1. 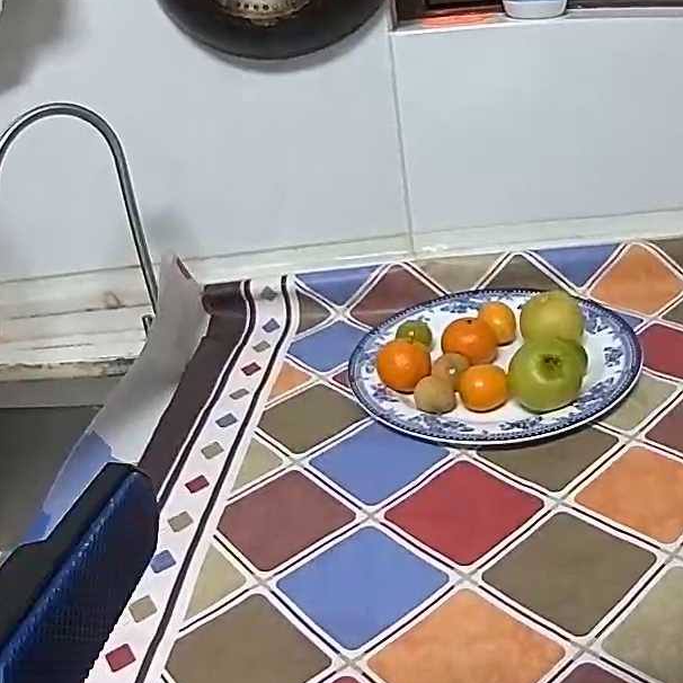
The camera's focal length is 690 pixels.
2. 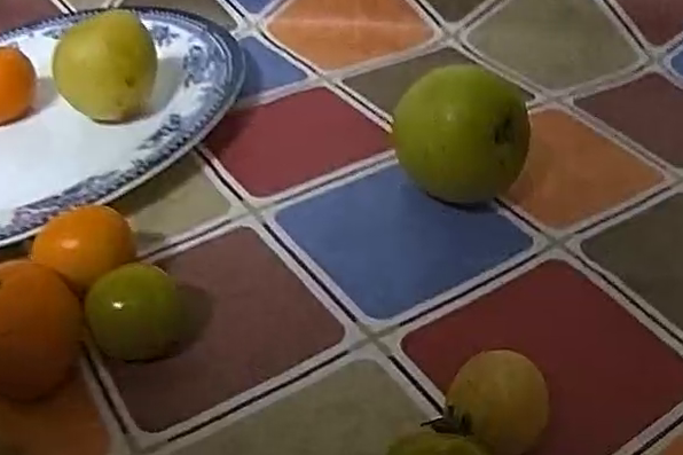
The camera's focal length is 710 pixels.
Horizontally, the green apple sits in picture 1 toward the right.
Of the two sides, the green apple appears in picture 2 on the right.
